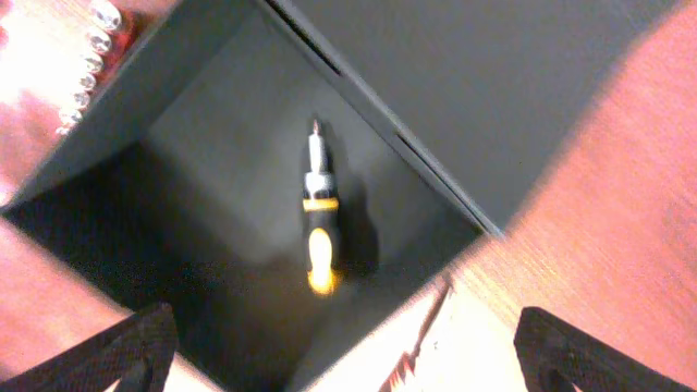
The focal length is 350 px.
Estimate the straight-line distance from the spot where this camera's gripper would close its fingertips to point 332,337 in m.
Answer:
0.160

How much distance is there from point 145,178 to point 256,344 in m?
0.149

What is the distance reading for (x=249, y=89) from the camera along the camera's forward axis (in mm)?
245

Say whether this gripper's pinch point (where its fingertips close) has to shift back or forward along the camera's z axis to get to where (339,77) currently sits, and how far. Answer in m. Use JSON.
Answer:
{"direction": "forward", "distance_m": 0.095}

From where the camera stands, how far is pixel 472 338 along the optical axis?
0.291m

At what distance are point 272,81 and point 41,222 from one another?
15.9 cm

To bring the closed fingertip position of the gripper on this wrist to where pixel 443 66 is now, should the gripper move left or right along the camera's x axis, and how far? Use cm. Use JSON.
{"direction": "right", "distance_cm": 5.1}

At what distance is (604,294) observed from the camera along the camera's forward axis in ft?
0.926

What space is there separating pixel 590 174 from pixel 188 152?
0.974ft

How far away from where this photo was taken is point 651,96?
0.819 ft

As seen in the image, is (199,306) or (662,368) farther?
(662,368)

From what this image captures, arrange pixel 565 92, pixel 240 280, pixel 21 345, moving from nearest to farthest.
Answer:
pixel 565 92
pixel 240 280
pixel 21 345

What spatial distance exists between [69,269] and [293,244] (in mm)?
136

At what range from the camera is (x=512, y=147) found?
19.2cm

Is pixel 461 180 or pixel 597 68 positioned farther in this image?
pixel 597 68

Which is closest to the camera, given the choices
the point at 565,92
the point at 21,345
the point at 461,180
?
the point at 461,180

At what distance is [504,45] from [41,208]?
0.912 feet

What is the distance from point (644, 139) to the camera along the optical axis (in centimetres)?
25.6

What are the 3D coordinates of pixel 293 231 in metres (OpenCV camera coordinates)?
(-0.039, 0.028, 0.267)

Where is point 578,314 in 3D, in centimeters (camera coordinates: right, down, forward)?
(19.1, 9.8, 28.6)

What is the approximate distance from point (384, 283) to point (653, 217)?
21.5cm

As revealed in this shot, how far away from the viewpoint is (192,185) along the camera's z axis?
0.260 m

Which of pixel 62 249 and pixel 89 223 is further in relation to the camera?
pixel 89 223

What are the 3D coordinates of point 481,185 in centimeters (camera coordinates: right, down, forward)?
(7.0, -0.5, 18.2)

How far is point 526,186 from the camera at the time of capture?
192 mm

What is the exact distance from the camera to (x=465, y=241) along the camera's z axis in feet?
0.671

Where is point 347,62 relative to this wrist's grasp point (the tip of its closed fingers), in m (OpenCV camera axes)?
(0.001, -0.097, 0.071)
